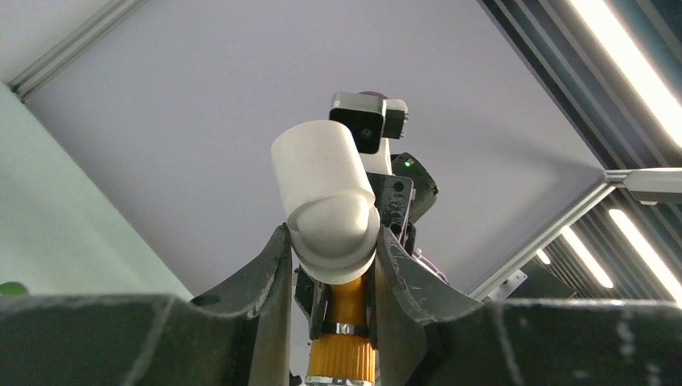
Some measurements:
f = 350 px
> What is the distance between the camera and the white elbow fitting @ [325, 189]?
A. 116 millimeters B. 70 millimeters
A. 116 millimeters
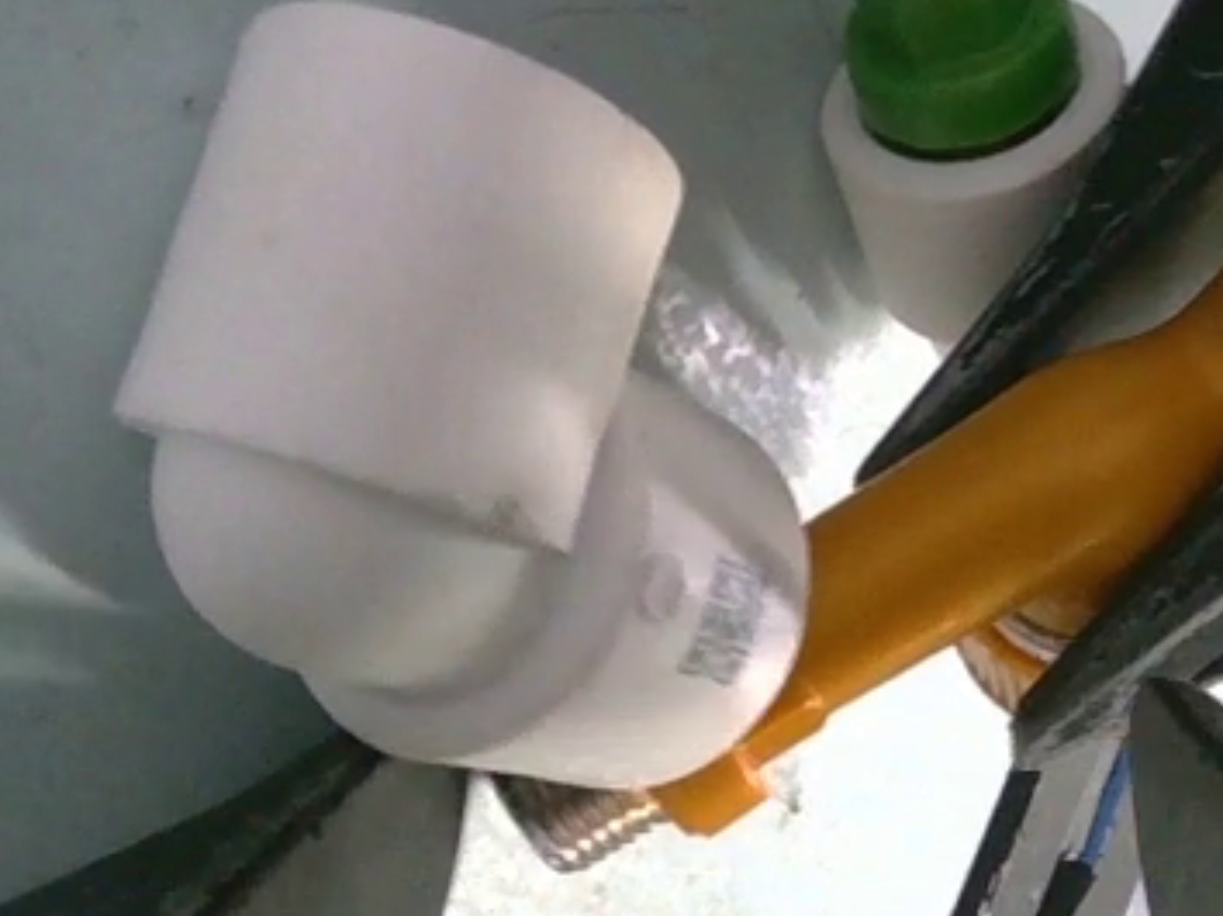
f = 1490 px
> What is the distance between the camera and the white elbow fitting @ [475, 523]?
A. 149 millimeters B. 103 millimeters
B. 103 millimeters
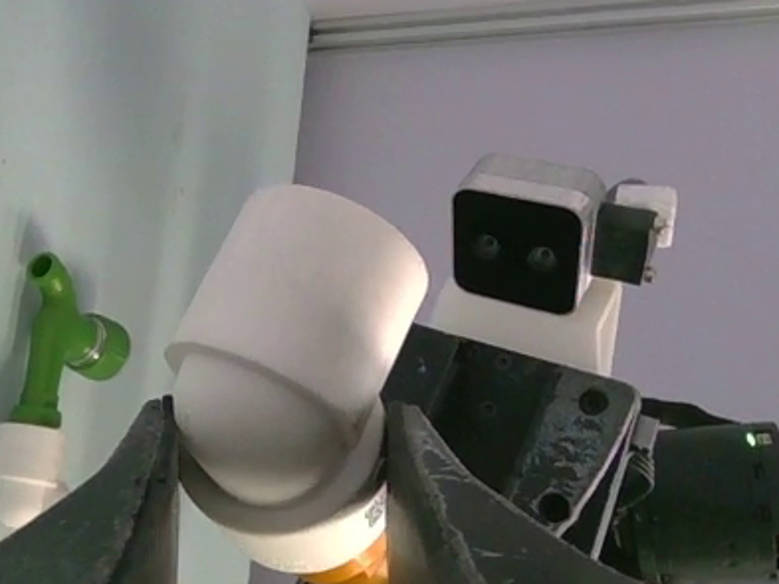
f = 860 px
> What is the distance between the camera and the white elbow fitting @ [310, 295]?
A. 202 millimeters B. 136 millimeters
B. 136 millimeters
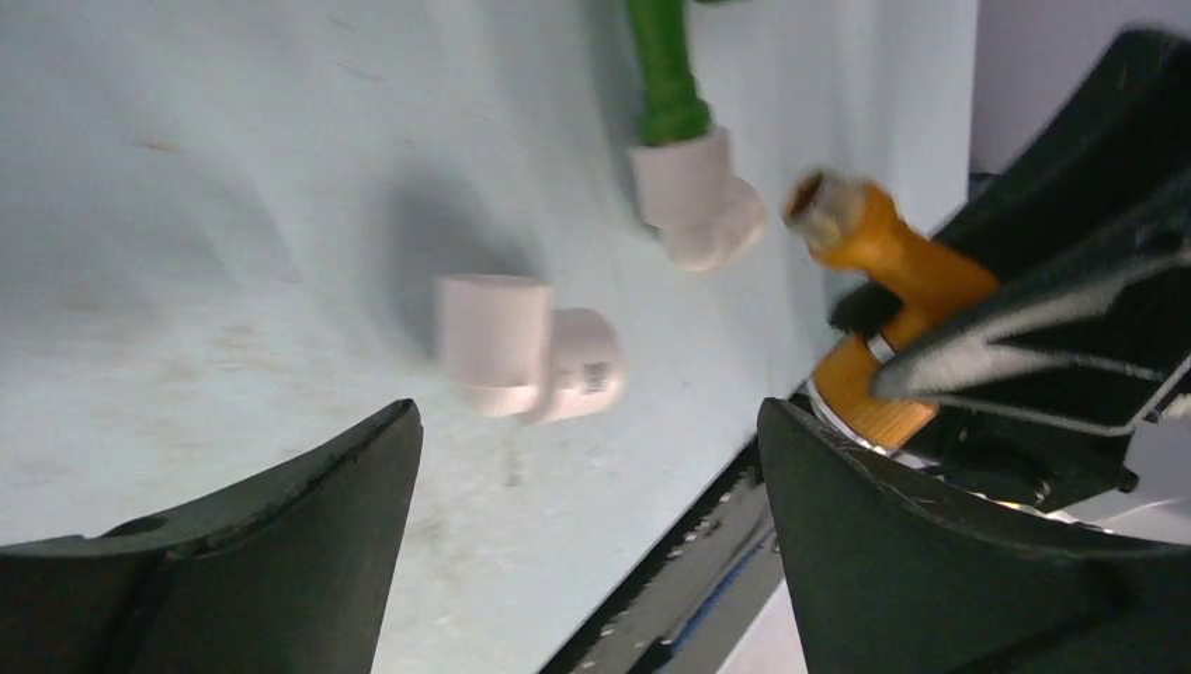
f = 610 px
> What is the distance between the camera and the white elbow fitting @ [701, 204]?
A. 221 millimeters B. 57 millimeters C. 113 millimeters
A. 221 millimeters
